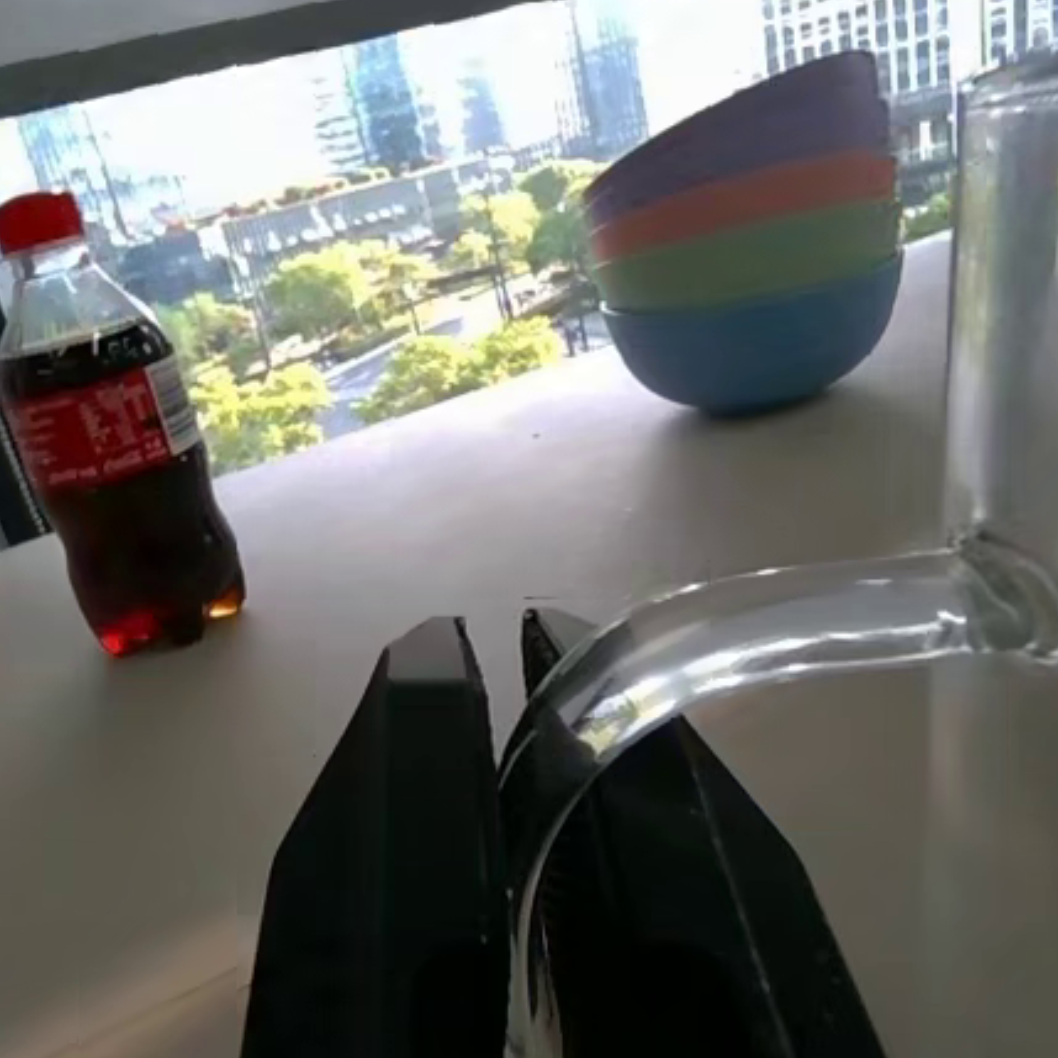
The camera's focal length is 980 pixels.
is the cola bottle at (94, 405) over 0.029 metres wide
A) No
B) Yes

B) Yes

